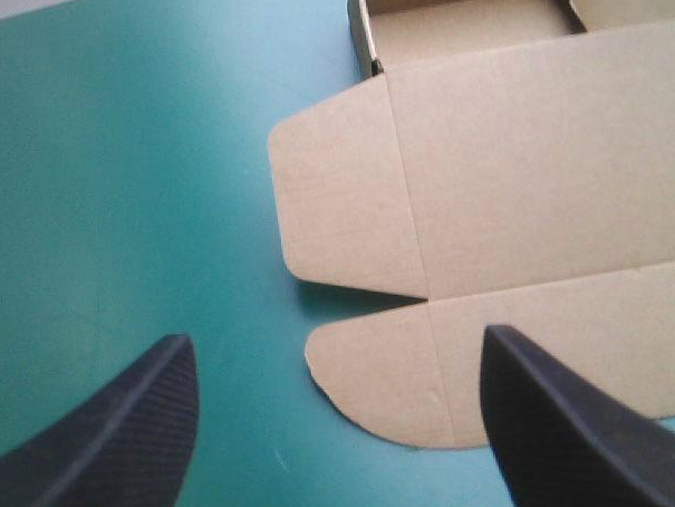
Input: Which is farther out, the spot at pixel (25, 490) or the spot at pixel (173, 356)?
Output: The spot at pixel (173, 356).
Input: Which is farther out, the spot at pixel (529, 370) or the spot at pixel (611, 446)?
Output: The spot at pixel (529, 370).
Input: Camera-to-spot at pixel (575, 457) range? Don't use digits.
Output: Eight centimetres.
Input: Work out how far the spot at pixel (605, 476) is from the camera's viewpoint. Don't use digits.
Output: Seven centimetres.
